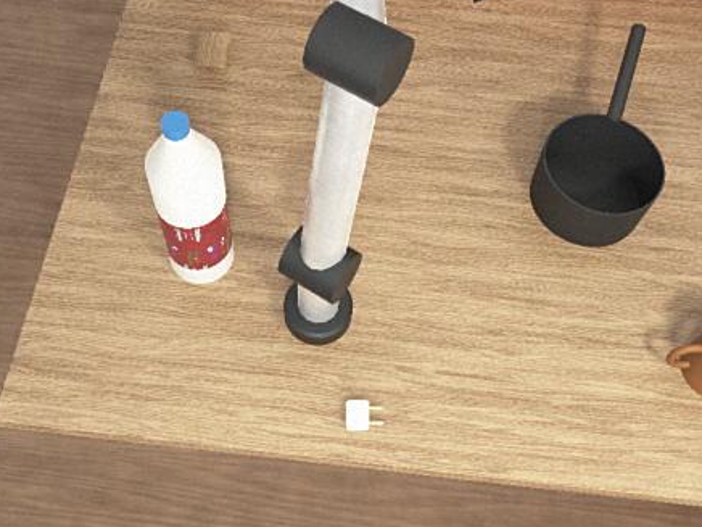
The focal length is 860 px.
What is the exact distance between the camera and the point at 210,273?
1153 millimetres

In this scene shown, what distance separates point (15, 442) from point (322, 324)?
104.4cm

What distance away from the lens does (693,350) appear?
107.9 cm

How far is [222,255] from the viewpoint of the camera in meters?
1.137

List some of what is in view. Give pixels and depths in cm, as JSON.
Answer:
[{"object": "bottle", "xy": [190, 200], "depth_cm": 98.2}, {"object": "block", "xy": [213, 53], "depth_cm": 132.7}, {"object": "pot", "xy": [598, 170], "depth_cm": 128.8}]

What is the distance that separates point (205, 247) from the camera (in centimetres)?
108.8

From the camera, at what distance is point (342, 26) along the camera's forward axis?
72.6 centimetres

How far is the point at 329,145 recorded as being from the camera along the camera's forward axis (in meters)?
0.825

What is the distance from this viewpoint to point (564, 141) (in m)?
1.265

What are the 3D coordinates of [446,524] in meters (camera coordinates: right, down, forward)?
(0.197, 0.535, 1.826)

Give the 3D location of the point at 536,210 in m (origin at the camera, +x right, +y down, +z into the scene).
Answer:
(0.270, -0.078, 1.243)

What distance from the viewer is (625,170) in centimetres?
128.2

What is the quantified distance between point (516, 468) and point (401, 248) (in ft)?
1.079
